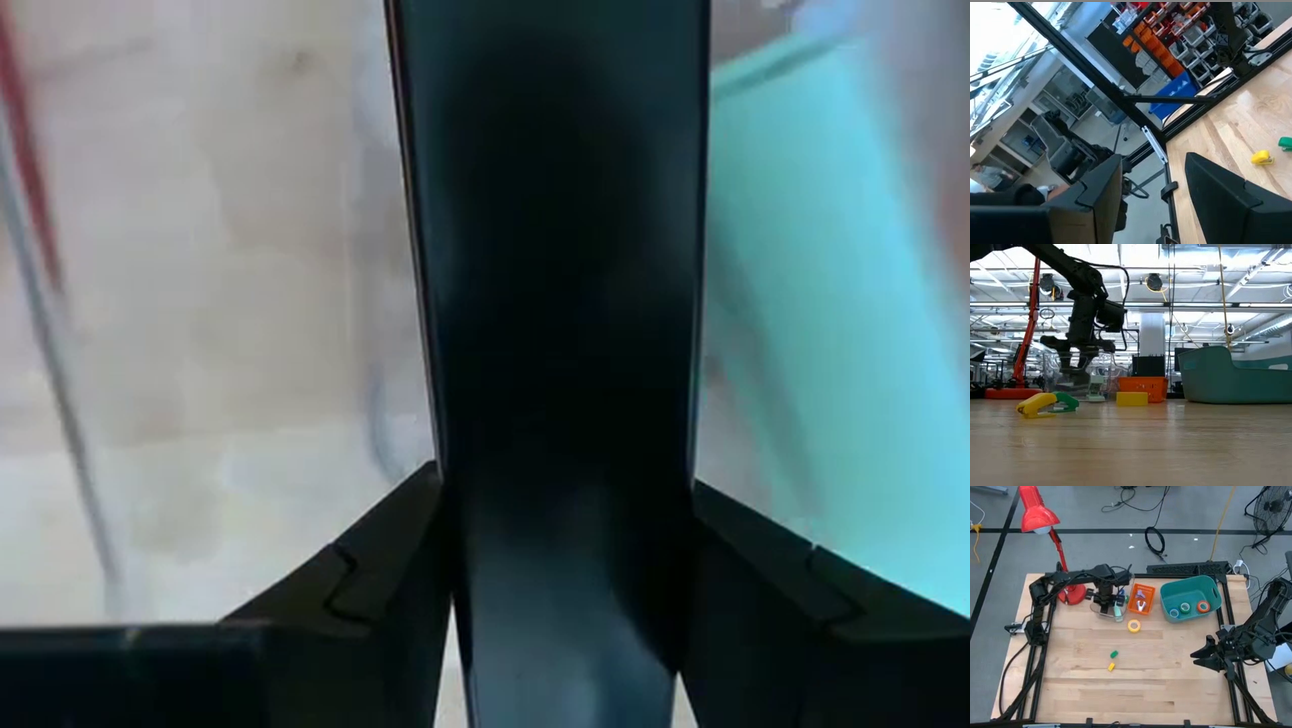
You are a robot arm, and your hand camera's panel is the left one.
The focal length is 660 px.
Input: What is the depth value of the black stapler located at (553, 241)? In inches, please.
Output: The camera is 2.7 inches from the black stapler located at (553, 241).
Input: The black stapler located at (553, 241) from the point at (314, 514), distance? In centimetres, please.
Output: 15.1 centimetres
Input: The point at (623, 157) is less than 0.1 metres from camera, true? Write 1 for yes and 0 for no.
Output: 1
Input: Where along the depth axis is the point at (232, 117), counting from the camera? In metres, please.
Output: It's 0.145 metres away.
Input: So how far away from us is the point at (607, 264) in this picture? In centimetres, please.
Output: Close to 6.9 centimetres.
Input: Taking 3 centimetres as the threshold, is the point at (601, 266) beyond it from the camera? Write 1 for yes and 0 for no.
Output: 1
